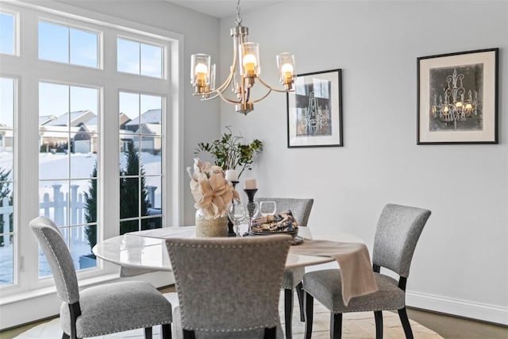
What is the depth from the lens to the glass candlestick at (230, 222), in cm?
250.4
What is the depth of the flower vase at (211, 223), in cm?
234.2
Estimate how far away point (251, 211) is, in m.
2.54
